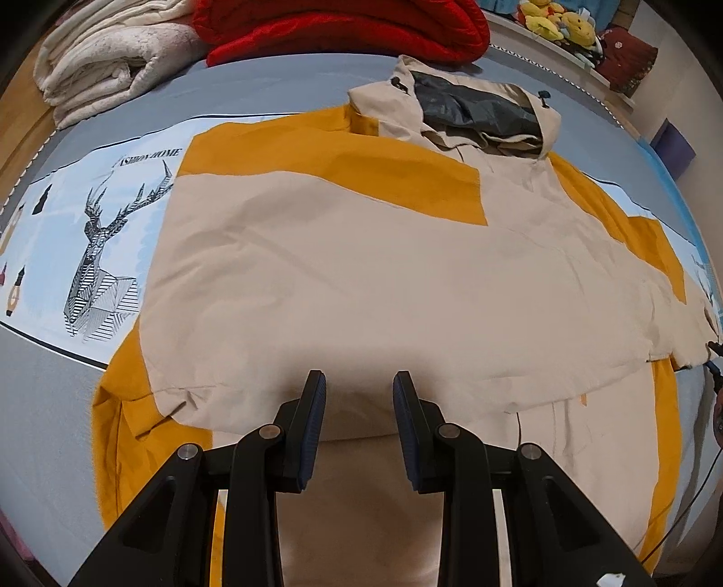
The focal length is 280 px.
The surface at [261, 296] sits 0.15 meters from the camera.
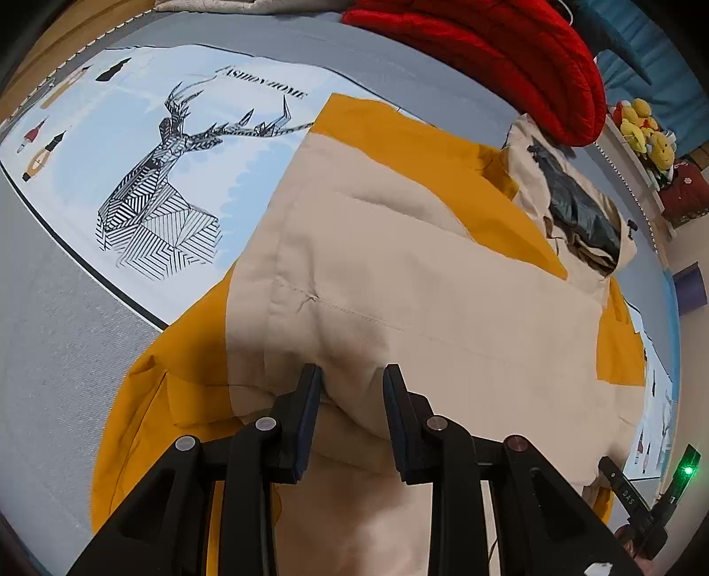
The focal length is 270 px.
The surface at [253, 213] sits 0.16 meters from the camera.
